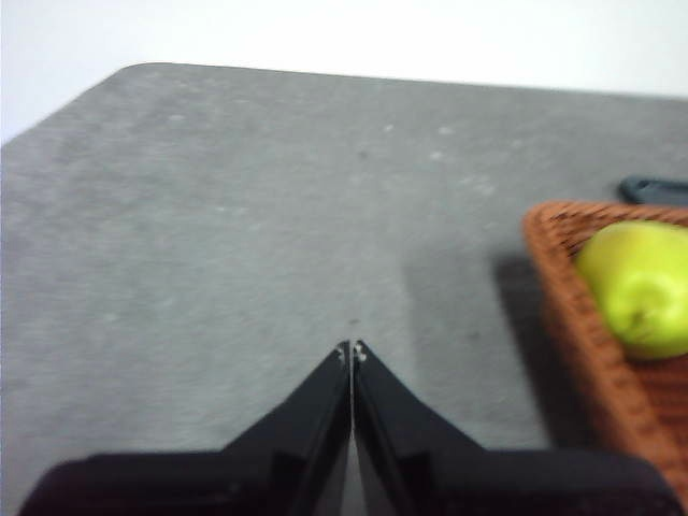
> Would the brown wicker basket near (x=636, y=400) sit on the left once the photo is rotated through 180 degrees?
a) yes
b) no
a
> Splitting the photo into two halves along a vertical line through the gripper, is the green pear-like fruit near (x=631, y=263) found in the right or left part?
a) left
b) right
b
